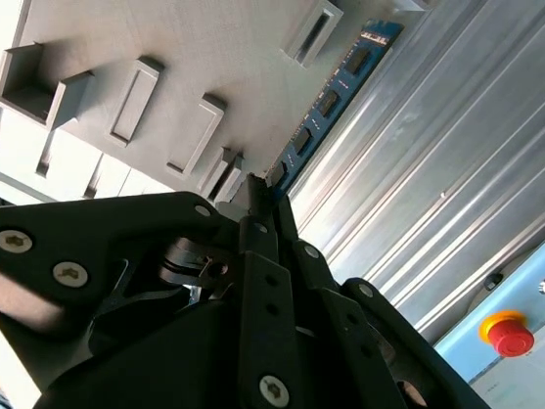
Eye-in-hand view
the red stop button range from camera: 0.296 m
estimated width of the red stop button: 0.031 m
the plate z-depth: 0.244 m
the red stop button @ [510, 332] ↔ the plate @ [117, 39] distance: 0.353 m
